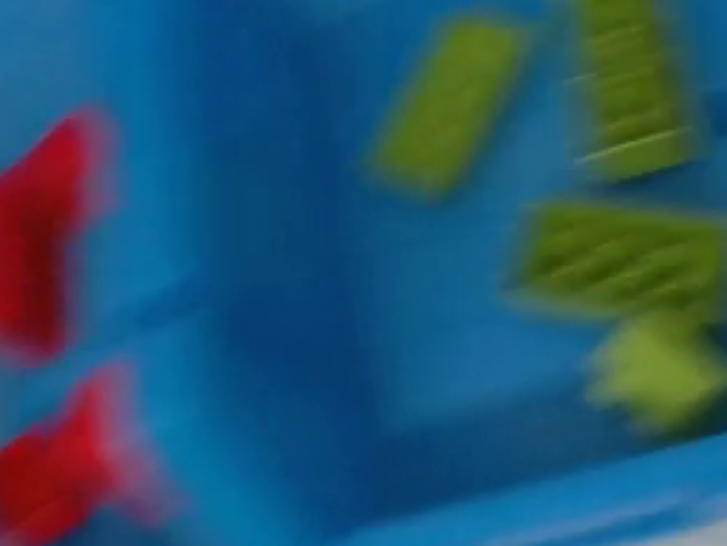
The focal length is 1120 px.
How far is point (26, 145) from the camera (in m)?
0.43
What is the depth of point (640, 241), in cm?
32.3
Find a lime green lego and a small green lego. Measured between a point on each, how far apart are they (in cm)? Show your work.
Lime green lego: pixel (437, 128), depth ≈ 37.3 cm
Small green lego: pixel (663, 374), depth ≈ 30.2 cm
Gap across the image ≈ 10.5 cm
Depth gap = 37.3 - 30.2 = 7.1 cm
Total distance = √(gap across the image² + depth gap²) = √(10.5² + 7.1²) = 12.7 cm
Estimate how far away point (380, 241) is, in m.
0.38
